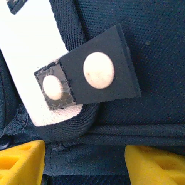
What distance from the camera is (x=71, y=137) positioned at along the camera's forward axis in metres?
0.084

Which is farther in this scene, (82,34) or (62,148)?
(62,148)

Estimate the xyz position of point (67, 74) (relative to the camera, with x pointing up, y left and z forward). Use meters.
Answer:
(0.008, 0.011, 0.067)

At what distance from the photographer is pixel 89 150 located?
9.9 cm

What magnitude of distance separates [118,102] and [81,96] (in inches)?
0.70

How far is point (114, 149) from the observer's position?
0.301 feet

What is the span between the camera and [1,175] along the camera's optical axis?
0.183 ft

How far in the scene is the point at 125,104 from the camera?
0.069m

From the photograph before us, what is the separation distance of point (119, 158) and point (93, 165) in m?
0.019

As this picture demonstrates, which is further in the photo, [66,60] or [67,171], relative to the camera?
[67,171]

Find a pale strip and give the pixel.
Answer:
(23, 46)

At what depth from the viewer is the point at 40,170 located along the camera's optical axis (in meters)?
0.084

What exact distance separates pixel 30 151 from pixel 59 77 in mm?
40

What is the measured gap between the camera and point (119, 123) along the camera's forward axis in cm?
7.4

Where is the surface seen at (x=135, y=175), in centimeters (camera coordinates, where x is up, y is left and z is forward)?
(-4.2, -2.2, 7.7)

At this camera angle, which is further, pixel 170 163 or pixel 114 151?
pixel 114 151

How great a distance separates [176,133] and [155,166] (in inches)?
0.65

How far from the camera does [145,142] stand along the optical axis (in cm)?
6.9
